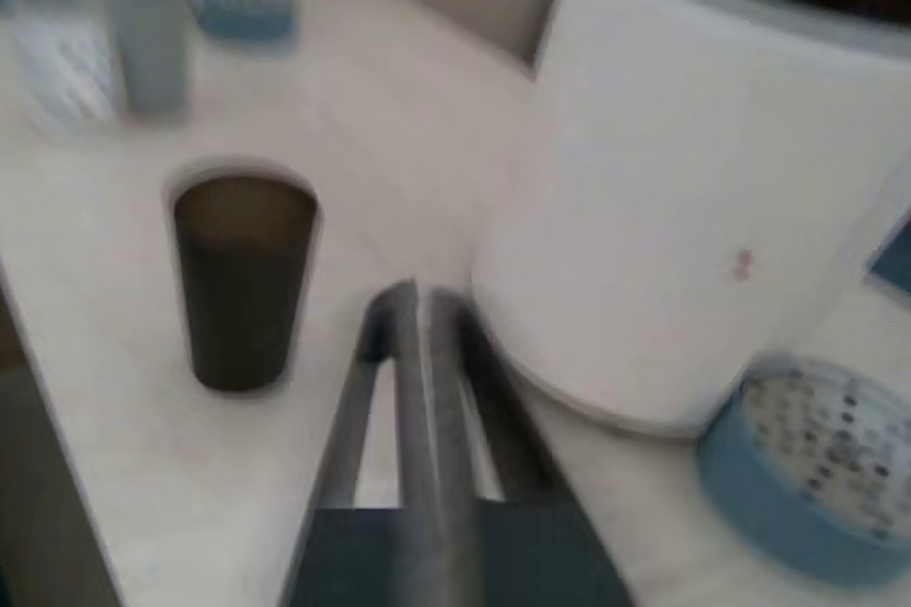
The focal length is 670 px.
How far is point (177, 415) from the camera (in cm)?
38.3
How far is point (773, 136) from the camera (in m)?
0.279
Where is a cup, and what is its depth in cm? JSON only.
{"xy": [244, 278], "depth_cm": 33.2}
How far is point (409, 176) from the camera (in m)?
0.628
